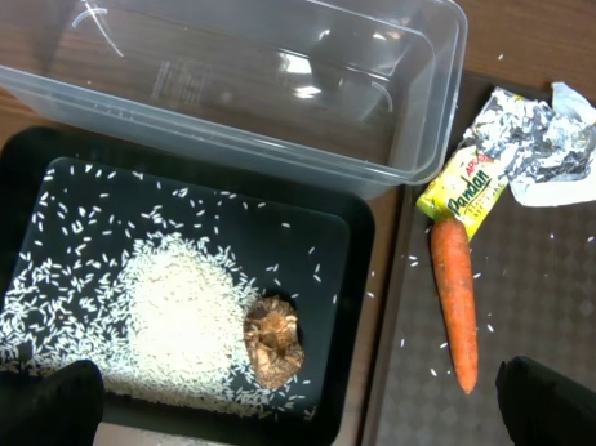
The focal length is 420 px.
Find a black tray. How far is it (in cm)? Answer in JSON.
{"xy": [329, 217], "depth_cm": 34.3}
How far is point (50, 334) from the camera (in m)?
0.309
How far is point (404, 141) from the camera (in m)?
0.322
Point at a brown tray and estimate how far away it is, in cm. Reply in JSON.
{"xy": [566, 259], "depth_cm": 35.6}
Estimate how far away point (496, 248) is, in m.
0.352
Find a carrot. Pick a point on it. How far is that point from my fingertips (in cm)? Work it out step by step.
Where the fingertips would meet: at (298, 380), depth ≈ 9.5 cm
Carrot: at (449, 239), depth ≈ 32.1 cm
Ahead = object depth - fingertip depth = 32.1 - 9.5 = 22.6 cm
Right of the fingertips ≈ 11.4 cm
Down from the fingertips ≈ -2.9 cm
Distance = √(ahead² + right² + down²) = √(22.6² + 11.4² + (-2.9)²) = 25.5 cm
